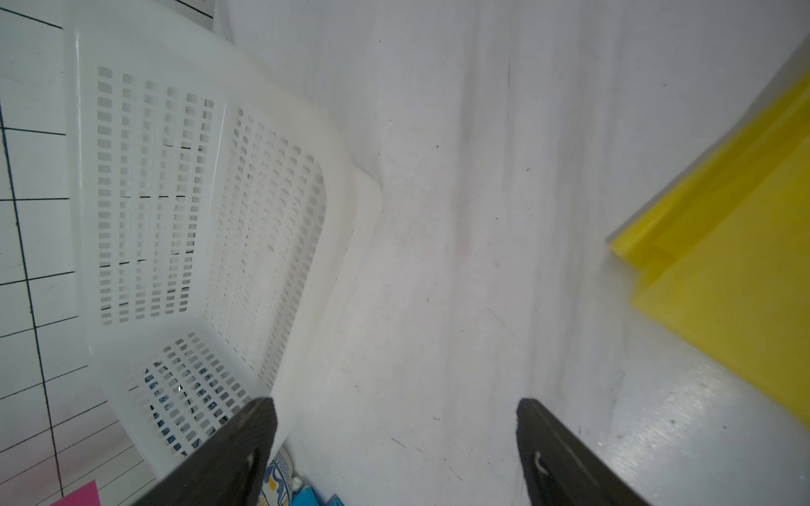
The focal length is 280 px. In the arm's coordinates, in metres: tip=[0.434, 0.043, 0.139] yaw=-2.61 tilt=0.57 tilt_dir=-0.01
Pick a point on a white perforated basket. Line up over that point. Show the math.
White perforated basket: at (226, 206)
Where the gripper would land: (481, 301)
Offset right in the image ~ -0.290 m
Offset up in the image ~ 0.056 m
Image right, in the arm's axes = (cos(yaw), sin(yaw)) = (cos(-2.61), sin(-2.61)) = (-0.862, -0.507)
Image up, in the arm's axes = (-sin(yaw), cos(yaw)) = (0.507, -0.862)
Move = offset right * image right + offset up * image up = -0.290 * (-0.862, -0.507) + 0.056 * (0.507, -0.862) = (0.278, 0.099) m
Goal = tip + move = (0.434, 0.043) + (0.278, 0.099) = (0.712, 0.142) m
Distance to move = sqrt(0.278**2 + 0.099**2) = 0.295 m
Lined up to begin with (within 0.02 m)? 0.295 >= 0.02, so no
